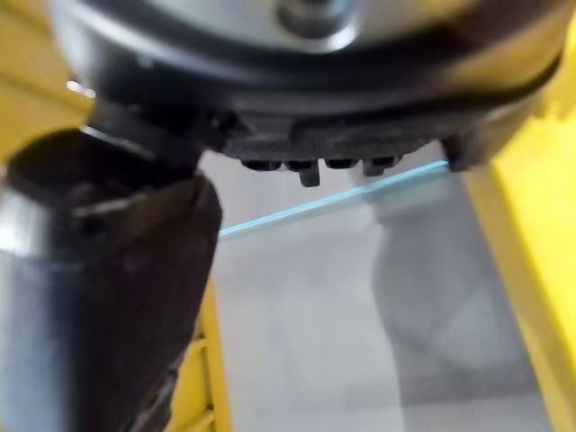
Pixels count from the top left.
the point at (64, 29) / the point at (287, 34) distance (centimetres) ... 4.2
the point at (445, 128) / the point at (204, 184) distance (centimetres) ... 5.5
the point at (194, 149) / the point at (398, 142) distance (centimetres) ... 4.9
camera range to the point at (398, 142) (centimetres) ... 6.9
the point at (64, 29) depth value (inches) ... 2.0
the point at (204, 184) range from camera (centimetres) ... 6.1
